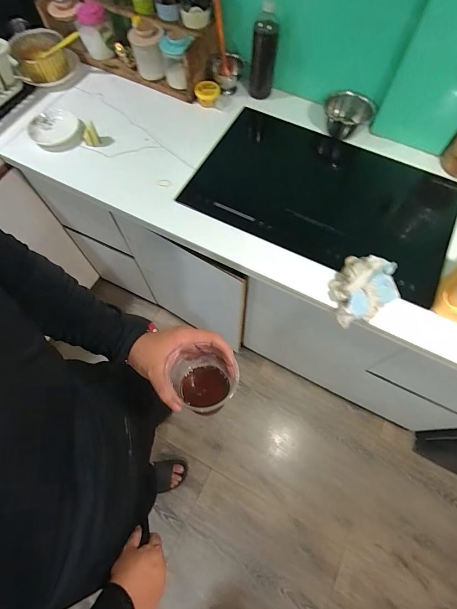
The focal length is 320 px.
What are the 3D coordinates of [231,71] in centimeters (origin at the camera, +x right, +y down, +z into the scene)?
(1.1, -80.7, 109.7)

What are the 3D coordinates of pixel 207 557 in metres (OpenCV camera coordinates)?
(-0.087, 1.058, 1.326)

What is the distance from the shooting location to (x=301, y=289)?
31.33 inches

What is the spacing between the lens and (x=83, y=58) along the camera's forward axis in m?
1.199

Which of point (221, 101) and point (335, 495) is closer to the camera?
point (221, 101)

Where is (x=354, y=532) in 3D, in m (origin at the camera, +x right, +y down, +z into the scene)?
(0.536, 0.972, 1.349)

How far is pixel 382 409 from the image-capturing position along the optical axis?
1.468 m

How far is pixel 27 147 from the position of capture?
0.993 metres

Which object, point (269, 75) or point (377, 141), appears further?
point (269, 75)

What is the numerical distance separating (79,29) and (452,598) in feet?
8.337

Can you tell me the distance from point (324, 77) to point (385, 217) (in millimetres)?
548

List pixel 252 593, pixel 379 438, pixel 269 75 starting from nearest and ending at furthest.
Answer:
pixel 269 75, pixel 252 593, pixel 379 438

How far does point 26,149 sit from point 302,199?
93.9 cm

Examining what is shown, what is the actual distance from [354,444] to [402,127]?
1304 mm

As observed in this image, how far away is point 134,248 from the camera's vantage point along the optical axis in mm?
1225

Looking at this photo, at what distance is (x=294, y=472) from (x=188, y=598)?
648mm

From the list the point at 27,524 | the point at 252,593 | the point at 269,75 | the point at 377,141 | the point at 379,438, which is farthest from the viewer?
the point at 379,438

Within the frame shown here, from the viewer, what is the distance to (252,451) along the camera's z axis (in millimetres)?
1476

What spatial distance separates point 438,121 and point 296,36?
1.696 feet

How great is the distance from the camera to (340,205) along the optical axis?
1.173 metres

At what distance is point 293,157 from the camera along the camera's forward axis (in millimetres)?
1105

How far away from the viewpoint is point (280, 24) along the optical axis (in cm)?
95.3

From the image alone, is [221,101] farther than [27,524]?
Yes
